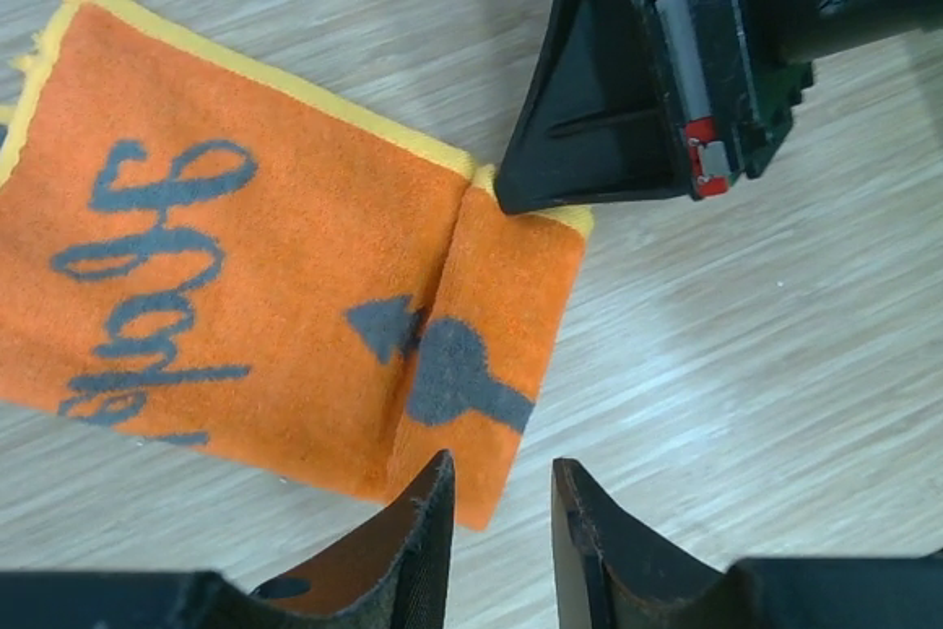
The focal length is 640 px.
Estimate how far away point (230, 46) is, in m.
0.231
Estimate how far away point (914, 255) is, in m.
0.284
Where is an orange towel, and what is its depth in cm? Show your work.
Position in the image: (257, 275)
Edge pixels: (206, 450), (320, 89)
Apparent span = √((320 - 206)² + (450 - 89)²) = 379 px
Actual span ≈ 13.6 cm
Depth = focal length · actual span / apparent span = 640 · 13.6 / 379 = 23.0 cm
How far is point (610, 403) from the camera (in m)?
0.266
